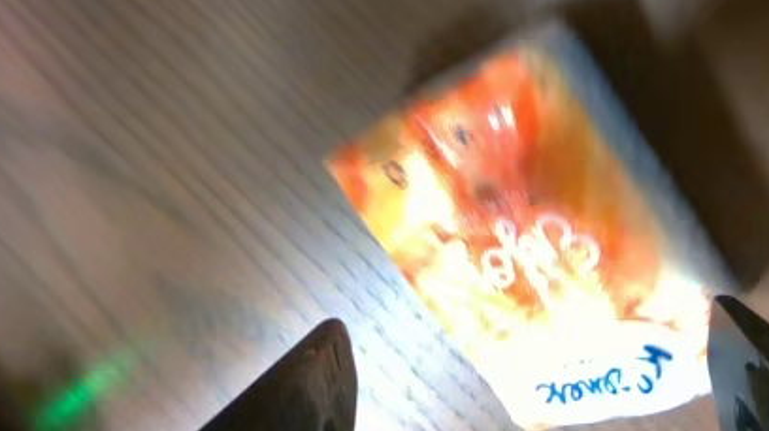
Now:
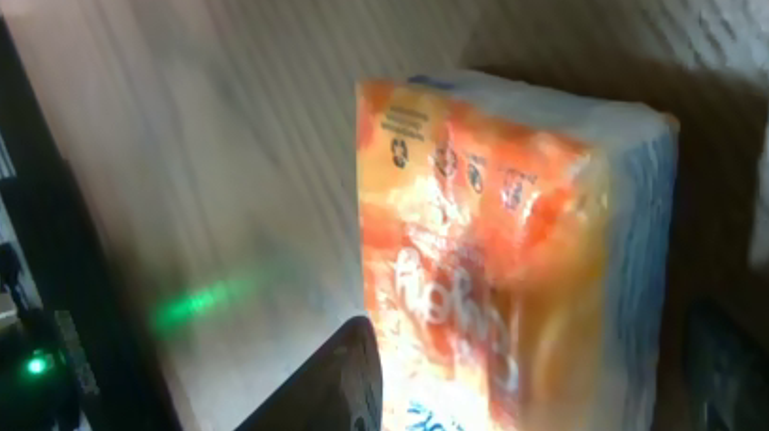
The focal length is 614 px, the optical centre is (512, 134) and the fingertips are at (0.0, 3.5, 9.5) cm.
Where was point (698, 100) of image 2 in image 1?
[580, 21]
